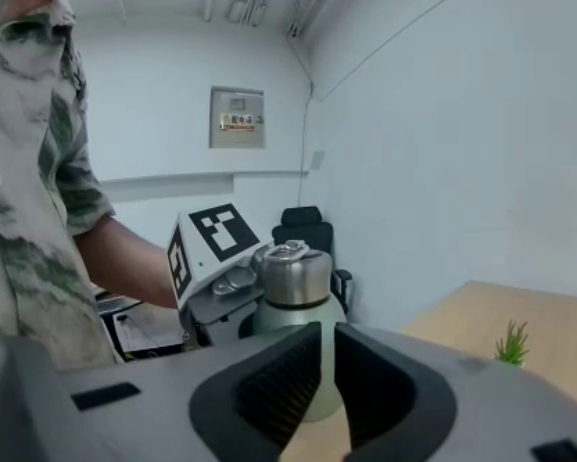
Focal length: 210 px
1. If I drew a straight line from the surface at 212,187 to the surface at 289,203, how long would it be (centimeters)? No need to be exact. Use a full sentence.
A string stretched from the surface at 212,187 to the surface at 289,203 would measure 73 cm.
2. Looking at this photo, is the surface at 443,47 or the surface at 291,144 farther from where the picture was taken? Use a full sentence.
In terms of distance to the camera, between the surface at 443,47 and the surface at 291,144 the larger belongs to the surface at 291,144.
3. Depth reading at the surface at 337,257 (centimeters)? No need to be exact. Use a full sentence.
From the viewpoint of this photo, the surface at 337,257 is 190 cm away.
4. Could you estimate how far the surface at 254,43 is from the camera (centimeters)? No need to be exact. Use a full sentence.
Seen from the camera, the surface at 254,43 lies at a depth of 175 cm.
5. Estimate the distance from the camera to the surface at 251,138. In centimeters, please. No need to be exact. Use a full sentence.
The distance from the camera to the surface at 251,138 is 188 cm.
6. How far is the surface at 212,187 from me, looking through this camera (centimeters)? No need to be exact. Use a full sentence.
The z-distance from the camera to the surface at 212,187 is 188 cm.
